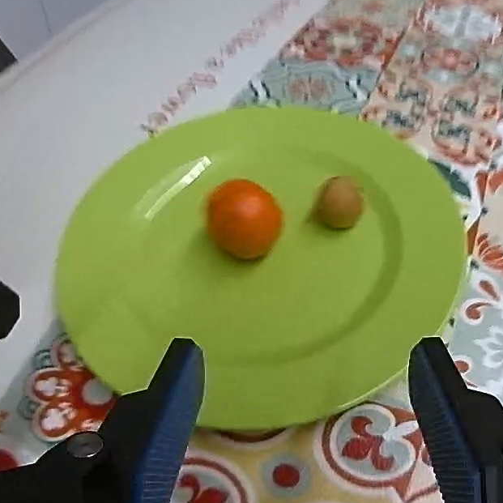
Which way would you flick the orange located at (242, 215), right or left from the camera's view, to shrink its gap to the small brown round fruit located at (341, 196)? -> Right.
If the image is cropped to the columns between its left edge and the small brown round fruit located at (341, 196)'s center, is the orange located at (242, 215)'s center inside the crop? -> Yes.
If the green plate located at (300, 331) were tagged 'small' and the orange located at (242, 215) tagged 'large', would the tags be wrong? -> Yes.
Could a hand that only just wraps around the green plate located at (300, 331) manage to wrap around the orange located at (242, 215)? -> Yes.
